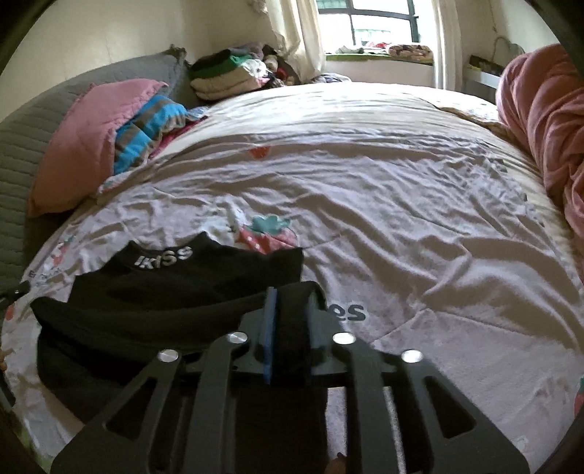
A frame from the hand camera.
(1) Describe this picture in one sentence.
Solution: A bed with a rumpled, light patterned sheet has dark clothing spread on it, with a black gripper in front, pillows to the left, a pile of folded fabric at the back and a window beyond.
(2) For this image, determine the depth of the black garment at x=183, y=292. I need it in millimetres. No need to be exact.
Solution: 220
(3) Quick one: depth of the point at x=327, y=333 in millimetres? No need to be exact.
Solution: 82
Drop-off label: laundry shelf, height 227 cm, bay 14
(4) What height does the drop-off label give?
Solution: 227 cm
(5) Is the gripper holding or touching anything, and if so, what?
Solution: It seems to be touching black fabric, though it's hard to tell whether it has a grip on it.
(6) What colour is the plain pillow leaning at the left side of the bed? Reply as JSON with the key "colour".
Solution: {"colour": "pink"}
